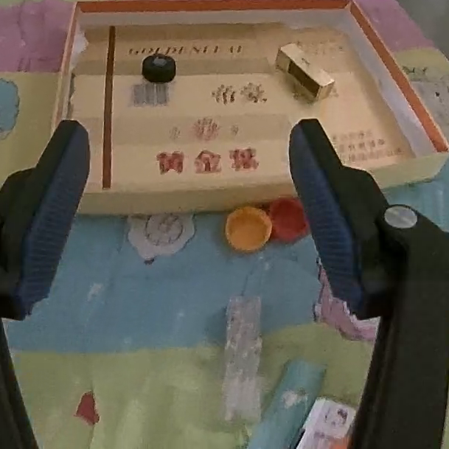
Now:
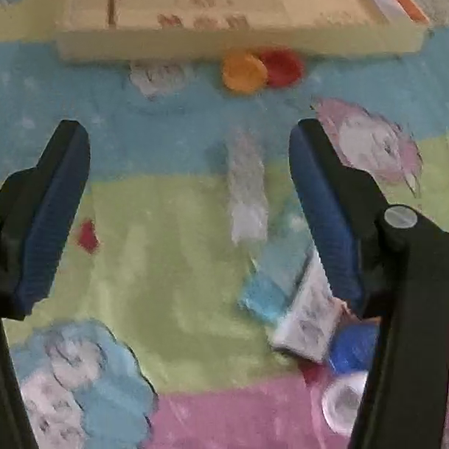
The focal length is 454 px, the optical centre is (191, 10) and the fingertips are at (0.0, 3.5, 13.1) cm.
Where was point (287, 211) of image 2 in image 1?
[283, 383]
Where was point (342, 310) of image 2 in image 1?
out of view
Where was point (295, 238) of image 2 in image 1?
[287, 412]
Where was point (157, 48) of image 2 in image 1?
[155, 204]
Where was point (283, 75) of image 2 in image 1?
[288, 227]
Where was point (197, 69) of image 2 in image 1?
[198, 222]
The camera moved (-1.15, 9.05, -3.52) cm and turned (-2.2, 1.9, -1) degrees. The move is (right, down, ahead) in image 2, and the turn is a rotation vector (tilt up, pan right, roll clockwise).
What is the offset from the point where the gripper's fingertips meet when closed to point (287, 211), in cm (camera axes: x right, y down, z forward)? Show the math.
Same point in image 1: (283, 383)
Lens distortion: too large to triangulate
Estimated depth ≈ 22.7 cm
Right of the camera ≈ 5.3 cm
Down from the camera ≈ 11.0 cm
From the fingertips = (right, down, depth) - fingertips = (5.3, 11.0, 22.7) - (0.0, 3.5, 13.1) = (5.3, 7.5, 9.6) cm
Is that point where the fingertips would close? no
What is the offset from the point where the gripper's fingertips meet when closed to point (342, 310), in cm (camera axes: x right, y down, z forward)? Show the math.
Same point in image 1: out of view, so can't triangulate
Estimated depth ≈ 17.5 cm
Right of the camera ≈ 7.3 cm
Down from the camera ≈ 14.5 cm
From the fingertips = (right, down, depth) - fingertips = (7.3, 14.5, 17.5) - (0.0, 3.5, 13.1) = (7.3, 11.0, 4.4) cm
Is that point where the fingertips would close? no
